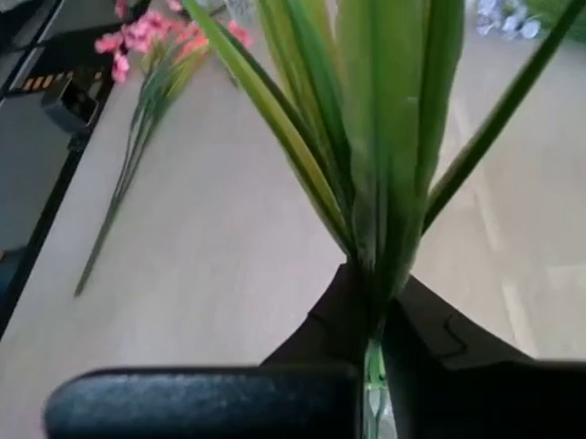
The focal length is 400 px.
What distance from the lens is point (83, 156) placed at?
0.470m

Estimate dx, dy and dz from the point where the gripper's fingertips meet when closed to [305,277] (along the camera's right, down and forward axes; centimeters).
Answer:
(-0.8, 2.8, 21.0)

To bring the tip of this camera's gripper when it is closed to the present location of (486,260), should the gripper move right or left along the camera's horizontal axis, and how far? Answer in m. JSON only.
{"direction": "right", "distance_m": 0.126}

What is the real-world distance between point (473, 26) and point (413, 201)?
431mm

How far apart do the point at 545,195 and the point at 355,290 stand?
0.287 metres

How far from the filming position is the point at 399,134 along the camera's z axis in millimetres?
77

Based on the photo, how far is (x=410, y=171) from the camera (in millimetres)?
80

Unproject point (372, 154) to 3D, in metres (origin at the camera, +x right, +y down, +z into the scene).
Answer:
(0.016, -0.013, 0.079)

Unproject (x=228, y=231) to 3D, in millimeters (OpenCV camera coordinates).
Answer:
(-57, 10, 361)

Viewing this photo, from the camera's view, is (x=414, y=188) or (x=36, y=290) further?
(x=36, y=290)

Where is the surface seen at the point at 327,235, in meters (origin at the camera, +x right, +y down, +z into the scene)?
(0.030, 0.014, 0.332)

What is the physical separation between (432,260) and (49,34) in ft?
9.369

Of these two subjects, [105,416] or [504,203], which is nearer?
[105,416]

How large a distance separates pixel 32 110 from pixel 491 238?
2.336 metres

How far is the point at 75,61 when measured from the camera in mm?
2196

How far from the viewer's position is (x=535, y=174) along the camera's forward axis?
0.309m

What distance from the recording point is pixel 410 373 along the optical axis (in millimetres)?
70

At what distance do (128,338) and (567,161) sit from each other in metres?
0.389

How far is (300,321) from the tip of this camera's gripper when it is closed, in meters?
0.202

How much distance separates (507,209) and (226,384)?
32.1 centimetres

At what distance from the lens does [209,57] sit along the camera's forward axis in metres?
0.509

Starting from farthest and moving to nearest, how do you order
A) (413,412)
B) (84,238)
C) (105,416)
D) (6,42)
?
(6,42), (84,238), (413,412), (105,416)

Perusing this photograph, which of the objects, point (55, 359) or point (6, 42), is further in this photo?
point (6, 42)

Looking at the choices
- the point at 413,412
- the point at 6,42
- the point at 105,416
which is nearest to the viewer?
the point at 105,416

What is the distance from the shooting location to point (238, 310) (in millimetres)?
318

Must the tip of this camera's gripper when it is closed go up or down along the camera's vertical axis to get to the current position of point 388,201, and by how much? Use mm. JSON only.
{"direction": "up", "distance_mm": 22}

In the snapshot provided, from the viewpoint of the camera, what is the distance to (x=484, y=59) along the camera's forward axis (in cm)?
38.8
